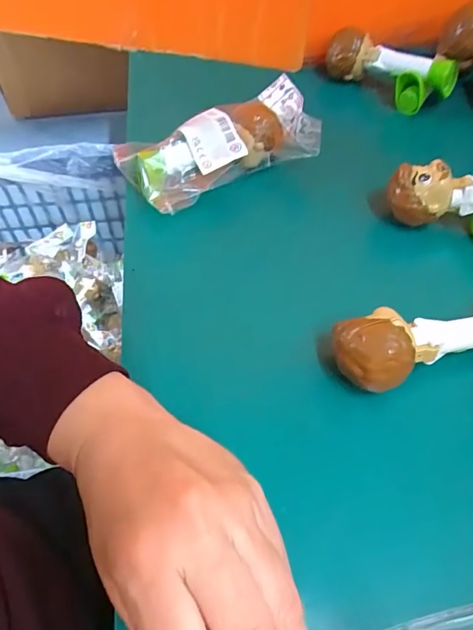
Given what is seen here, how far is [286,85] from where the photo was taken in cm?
39.8

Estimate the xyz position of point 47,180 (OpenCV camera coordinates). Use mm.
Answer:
(-360, -256, 884)

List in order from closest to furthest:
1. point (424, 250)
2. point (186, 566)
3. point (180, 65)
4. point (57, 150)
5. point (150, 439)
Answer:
point (186, 566), point (150, 439), point (424, 250), point (180, 65), point (57, 150)

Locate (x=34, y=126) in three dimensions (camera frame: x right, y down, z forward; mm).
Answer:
(-701, -657, 1614)

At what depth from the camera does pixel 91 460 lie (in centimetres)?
21.2

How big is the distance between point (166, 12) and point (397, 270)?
369mm

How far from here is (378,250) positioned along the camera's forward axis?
1.295ft

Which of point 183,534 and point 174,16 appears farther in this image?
point 174,16

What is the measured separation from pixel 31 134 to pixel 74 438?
1700 millimetres

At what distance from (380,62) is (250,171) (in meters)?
0.18

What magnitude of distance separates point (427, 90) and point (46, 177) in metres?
0.70

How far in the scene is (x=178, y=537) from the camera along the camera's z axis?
159 mm

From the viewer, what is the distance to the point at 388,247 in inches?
15.33

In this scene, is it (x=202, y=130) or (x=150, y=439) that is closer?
(x=150, y=439)

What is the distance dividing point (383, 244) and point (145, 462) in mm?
281

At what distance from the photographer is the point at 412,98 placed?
42.9 centimetres

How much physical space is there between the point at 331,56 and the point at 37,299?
0.37 meters

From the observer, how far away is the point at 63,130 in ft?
5.25

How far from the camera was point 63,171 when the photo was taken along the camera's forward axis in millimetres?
889

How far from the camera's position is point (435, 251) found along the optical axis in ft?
1.22

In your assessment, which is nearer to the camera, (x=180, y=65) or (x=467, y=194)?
(x=467, y=194)

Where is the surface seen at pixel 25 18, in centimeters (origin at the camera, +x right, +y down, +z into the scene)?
(-35.0, -49.3, 77.2)

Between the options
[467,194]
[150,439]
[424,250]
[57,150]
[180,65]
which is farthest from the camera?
[57,150]
